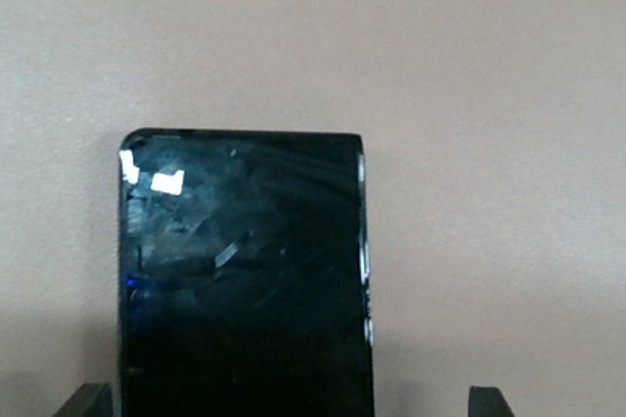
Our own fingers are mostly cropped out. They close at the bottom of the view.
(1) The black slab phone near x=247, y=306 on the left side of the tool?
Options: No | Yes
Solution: Yes
